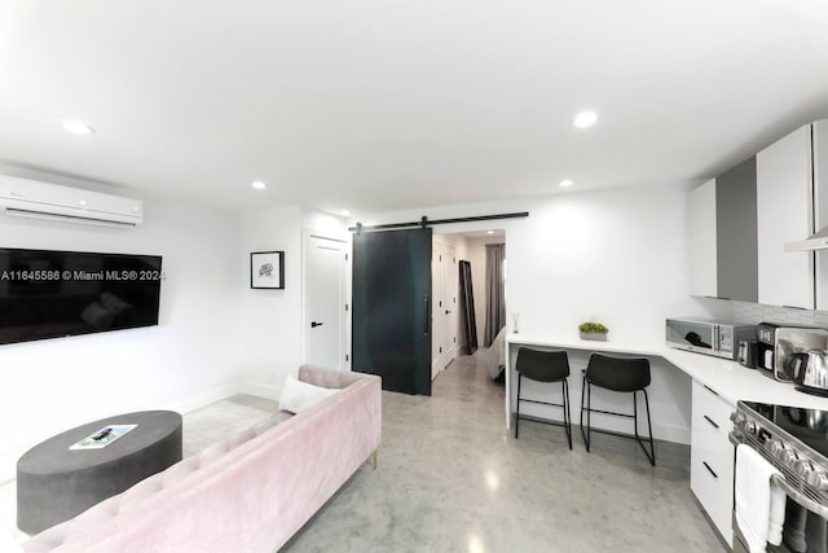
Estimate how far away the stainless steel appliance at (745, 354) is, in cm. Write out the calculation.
Endpoints: (747, 340), (747, 367)
True size ≈ 19.3 cm
Size in pixels = 367 − 340 = 27 px
Focal length ≈ 300 px
Depth = focal length × true size / size in pixels = 300 × 19.3 / 27 = 214.4 cm
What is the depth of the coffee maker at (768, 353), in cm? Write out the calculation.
Endpoints: (767, 322), (766, 374)
True size ≈ 35.2 cm
Size in pixels = √((767 − 766)² + (374 − 322)²) = 52 px
Depth = focal length × true size / size in pixels = 300 × 35.2 / 52 = 203.1 cm
